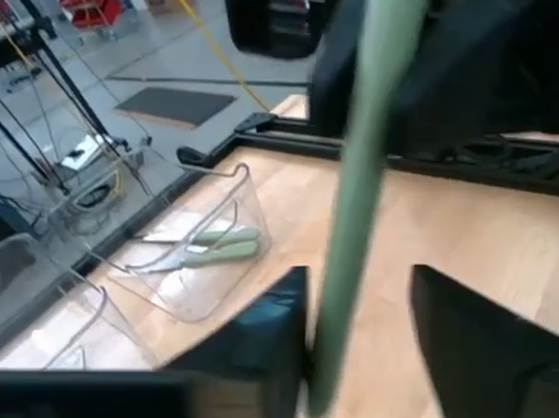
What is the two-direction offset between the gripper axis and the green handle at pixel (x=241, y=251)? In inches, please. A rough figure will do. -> Move 4 inches left and 7 inches down.
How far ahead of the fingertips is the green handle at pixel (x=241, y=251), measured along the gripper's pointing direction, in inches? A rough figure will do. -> That'd be 15 inches.
